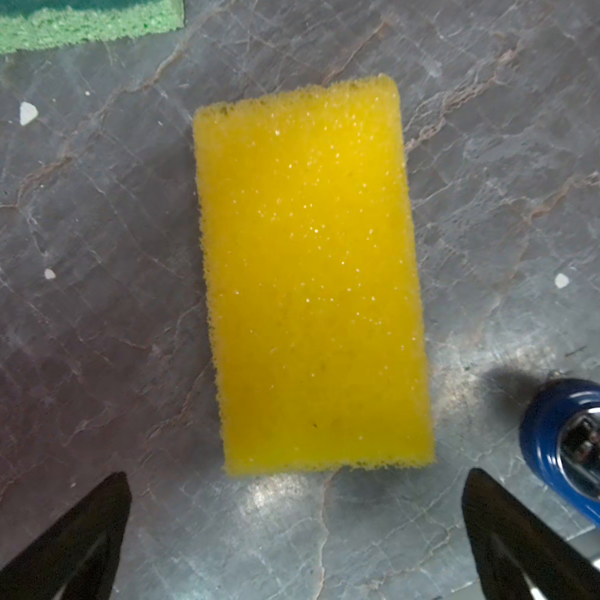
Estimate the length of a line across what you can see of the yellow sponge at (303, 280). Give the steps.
Real size: about 7.4 cm
Edge pixels: (206, 291), (417, 269)
Size in the image = sqrt((417 - 206)^2 + (291 - 269)^2) = 212 px
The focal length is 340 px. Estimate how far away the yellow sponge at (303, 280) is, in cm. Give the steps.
Distance = focal length * real size / size in the image = 340 * 7.4 / 212 = 11.9 cm
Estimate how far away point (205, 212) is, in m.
0.120
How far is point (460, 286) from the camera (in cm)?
12.2
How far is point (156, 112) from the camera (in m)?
0.134
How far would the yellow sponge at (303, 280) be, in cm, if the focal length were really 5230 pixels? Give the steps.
Distance = focal length * real size / size in the image = 5230 * 7.4 / 212 = 182.6 cm
